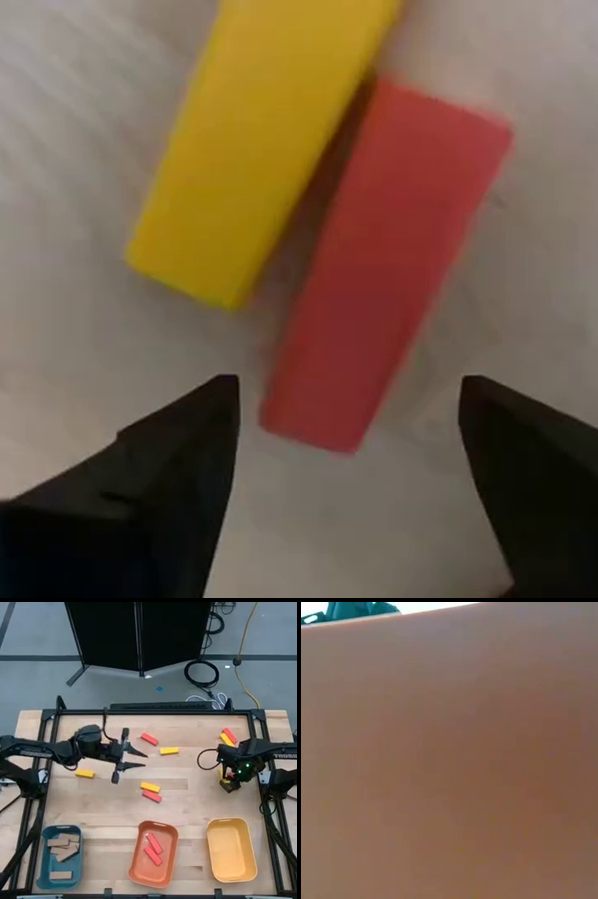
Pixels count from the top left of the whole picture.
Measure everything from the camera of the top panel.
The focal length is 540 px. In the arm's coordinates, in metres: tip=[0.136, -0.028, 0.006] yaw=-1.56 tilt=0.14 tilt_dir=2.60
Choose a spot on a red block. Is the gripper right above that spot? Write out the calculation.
Red block: pixel (384, 258)
Going straight down, the gripper lands at: (356, 388)
Offset right in the picture ≈ 0.003 m
Offset up in the picture ≈ 0.030 m
Picture right, in the arm's axes = (cos(yaw), sin(yaw)) = (cos(-1.56), sin(-1.56)) = (0.011, -1.000)
Picture up, in the arm's axes = (-sin(yaw), cos(yaw)) = (1.000, 0.011)
Move = offset right × picture right + offset up × picture up = 0.003 × (0.011, -1.000) + 0.030 × (1.000, 0.011) = (0.030, -0.003) m
New position = tip + move = (0.136, -0.028) + (0.030, -0.003) = (0.166, -0.031) m
Length of the move = √(0.030² + (-0.003)²) = 0.030 m
Lined up (within 0.02 m)? 0.030 ≥ 0.02, so no
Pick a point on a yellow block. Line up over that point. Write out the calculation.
Yellow block: pixel (258, 142)
Going straight down, the gripper lands at: (356, 388)
Offset right in the picture ≈ -0.018 m
Offset up in the picture ≈ 0.050 m
Picture right, in the arm's axes = (cos(yaw), sin(yaw)) = (cos(-1.56), sin(-1.56)) = (0.011, -1.000)
Picture up, in the arm's axes = (-sin(yaw), cos(yaw)) = (1.000, 0.011)
Move = offset right × picture right + offset up × picture up = -0.018 × (0.011, -1.000) + 0.050 × (1.000, 0.011) = (0.050, 0.019) m
New position = tip + move = (0.136, -0.028) + (0.050, 0.019) = (0.186, -0.009) m
Length of the move = √(0.050² + 0.019²) = 0.053 m
Lined up already (within 0.02 m)? 0.053 ≥ 0.02, so no
